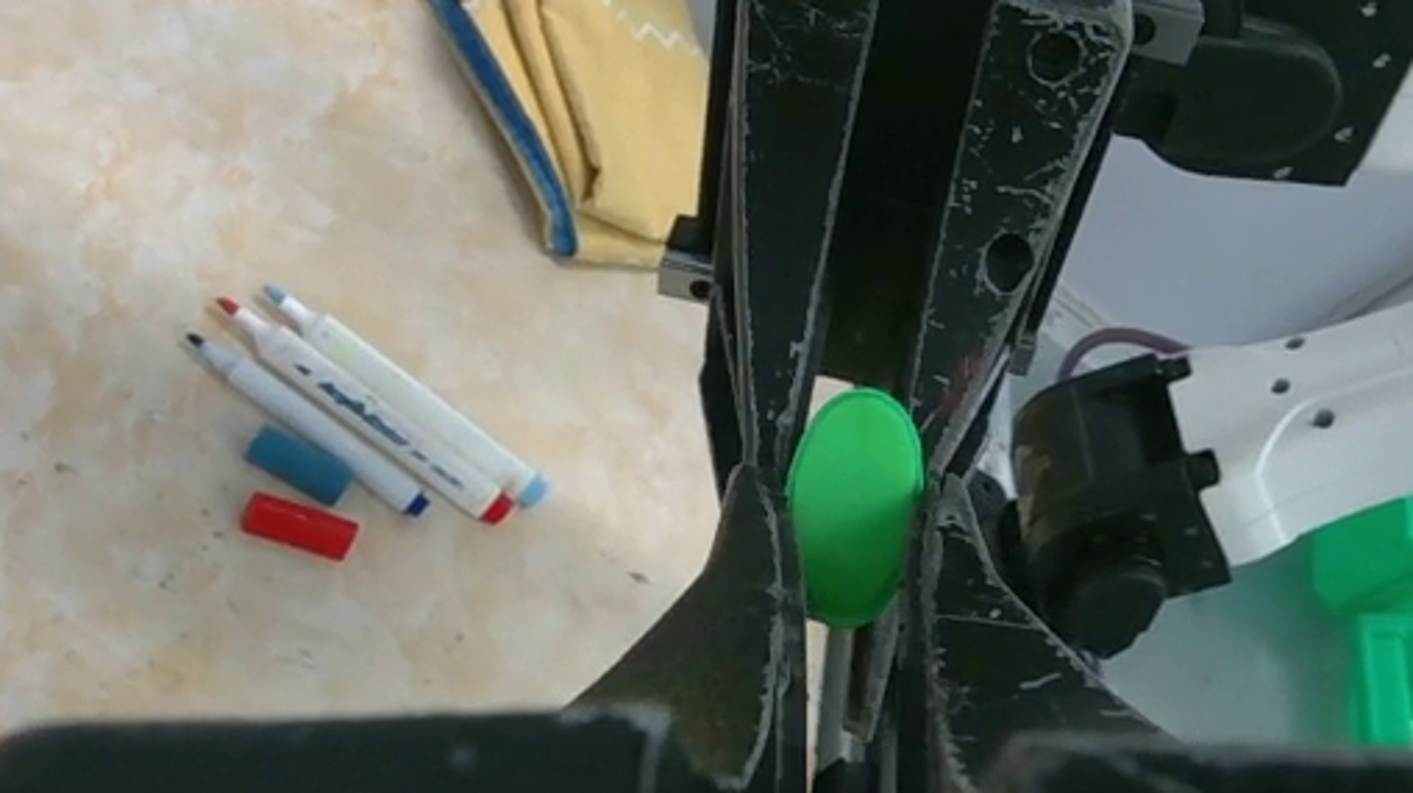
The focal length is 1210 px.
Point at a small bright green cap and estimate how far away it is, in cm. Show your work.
Pixel: (852, 468)
Edge pixels: (821, 618), (879, 394)
Apparent size = sqrt((879 - 821)**2 + (618 - 394)**2) = 231 px
Real size ~ 2.6 cm
Depth = focal length * real size / apparent size = 1210 * 2.6 / 231 = 13.6 cm
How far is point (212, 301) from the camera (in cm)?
38.0
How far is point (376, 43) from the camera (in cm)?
49.6
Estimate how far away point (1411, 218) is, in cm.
73.0
